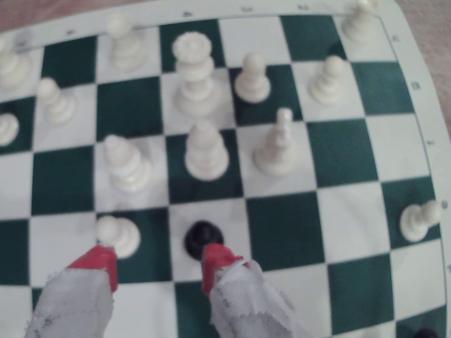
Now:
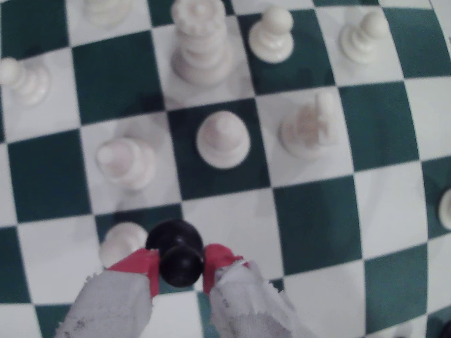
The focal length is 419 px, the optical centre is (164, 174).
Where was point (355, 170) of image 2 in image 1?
[319, 186]
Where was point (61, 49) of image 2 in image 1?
[88, 84]
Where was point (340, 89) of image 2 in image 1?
[307, 123]
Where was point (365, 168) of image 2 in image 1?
[327, 185]
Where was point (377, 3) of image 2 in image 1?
[345, 58]
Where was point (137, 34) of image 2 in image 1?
[149, 78]
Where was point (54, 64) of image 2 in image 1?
[81, 95]
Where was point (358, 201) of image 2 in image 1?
[322, 213]
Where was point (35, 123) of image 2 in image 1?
[59, 139]
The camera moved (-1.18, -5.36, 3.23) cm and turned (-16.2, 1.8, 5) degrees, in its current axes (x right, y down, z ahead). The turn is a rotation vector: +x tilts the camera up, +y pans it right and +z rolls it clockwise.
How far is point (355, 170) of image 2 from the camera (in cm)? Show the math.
In image 1: (319, 186)
Lens distortion: too large to triangulate
Estimated depth ≈ 16.1 cm
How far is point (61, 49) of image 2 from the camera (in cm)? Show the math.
In image 1: (88, 84)
Lens distortion: too large to triangulate
Estimated depth ≈ 17.8 cm
